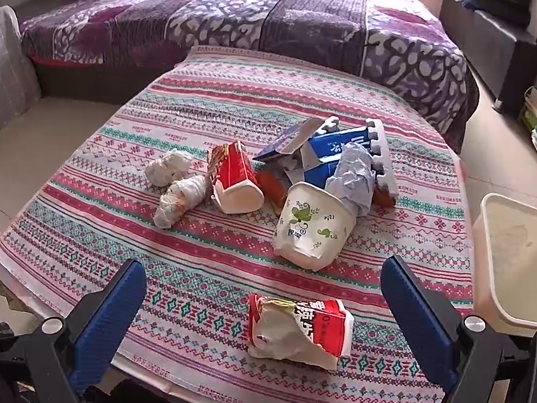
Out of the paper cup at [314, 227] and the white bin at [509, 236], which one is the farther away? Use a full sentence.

Depth comparison of the paper cup at [314, 227] and the white bin at [509, 236]: the farther is the white bin.

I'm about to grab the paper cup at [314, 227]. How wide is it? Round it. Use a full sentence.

The physical width of the paper cup at [314, 227] comes out to 3 inches.

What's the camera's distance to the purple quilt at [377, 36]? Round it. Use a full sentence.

In camera coordinates, the purple quilt at [377, 36] has a depth of 25 inches.

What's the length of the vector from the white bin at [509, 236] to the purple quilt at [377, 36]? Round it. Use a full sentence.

Taking depth into account, the white bin at [509, 236] and the purple quilt at [377, 36] are 21 inches apart.

